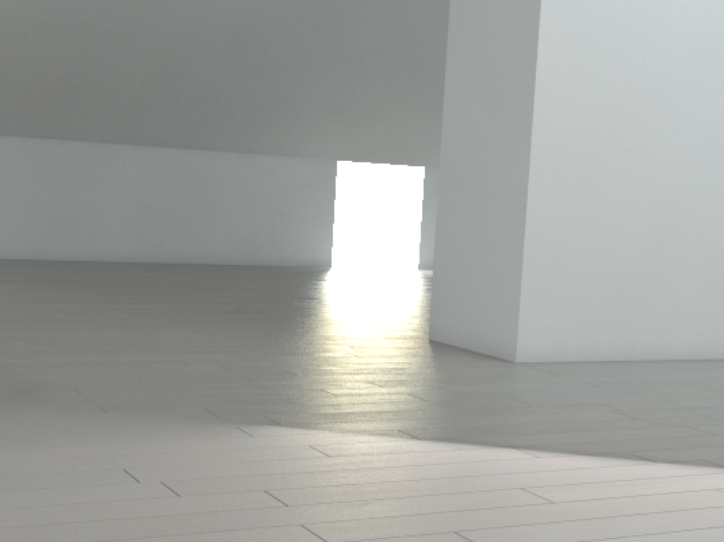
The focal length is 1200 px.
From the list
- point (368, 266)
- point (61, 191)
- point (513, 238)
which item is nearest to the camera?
point (513, 238)

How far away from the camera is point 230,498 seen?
252 centimetres

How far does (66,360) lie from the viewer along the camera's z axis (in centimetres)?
426

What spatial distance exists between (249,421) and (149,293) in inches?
144

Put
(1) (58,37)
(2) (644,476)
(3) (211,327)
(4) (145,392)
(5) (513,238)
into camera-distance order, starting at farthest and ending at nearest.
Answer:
(1) (58,37)
(3) (211,327)
(5) (513,238)
(4) (145,392)
(2) (644,476)

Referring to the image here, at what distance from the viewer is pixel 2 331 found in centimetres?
491

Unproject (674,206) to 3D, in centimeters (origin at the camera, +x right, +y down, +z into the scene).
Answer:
(136, -28, 521)

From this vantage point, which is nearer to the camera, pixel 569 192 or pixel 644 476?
pixel 644 476

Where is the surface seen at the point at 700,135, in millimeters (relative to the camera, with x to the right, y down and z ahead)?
(1479, -591, 5240)

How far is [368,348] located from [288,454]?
83.7 inches

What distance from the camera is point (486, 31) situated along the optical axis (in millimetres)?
5142

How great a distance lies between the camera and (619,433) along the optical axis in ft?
11.5

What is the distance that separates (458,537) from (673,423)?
1.58 metres

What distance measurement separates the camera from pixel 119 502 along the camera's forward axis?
244cm

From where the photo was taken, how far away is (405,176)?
2354cm

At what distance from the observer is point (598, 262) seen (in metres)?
5.04

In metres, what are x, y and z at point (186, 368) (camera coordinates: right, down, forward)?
(-0.62, 0.34, 4.24)

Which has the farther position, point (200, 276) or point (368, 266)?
point (368, 266)

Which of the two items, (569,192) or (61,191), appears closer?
(569,192)

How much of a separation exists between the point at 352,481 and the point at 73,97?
6498 millimetres

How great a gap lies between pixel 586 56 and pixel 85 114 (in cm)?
490

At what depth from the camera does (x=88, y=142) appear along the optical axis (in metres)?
9.12

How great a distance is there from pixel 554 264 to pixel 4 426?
2.55 metres
